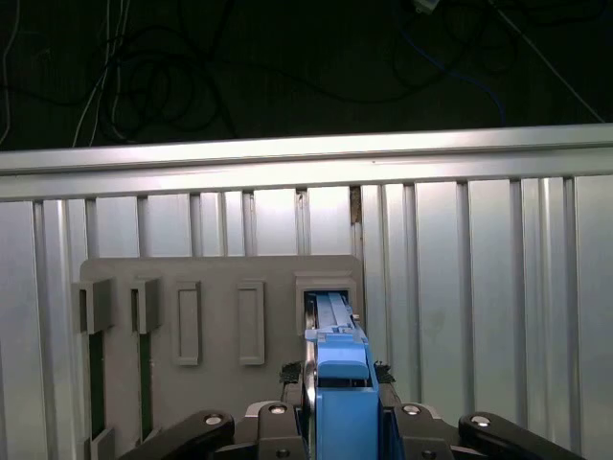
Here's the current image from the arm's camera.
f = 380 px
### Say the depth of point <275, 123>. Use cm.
110.8 cm

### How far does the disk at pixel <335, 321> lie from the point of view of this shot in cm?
17.5 cm

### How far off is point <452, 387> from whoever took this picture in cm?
28.4 cm

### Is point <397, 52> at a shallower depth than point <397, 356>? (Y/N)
N

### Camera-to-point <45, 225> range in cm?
28.3 cm

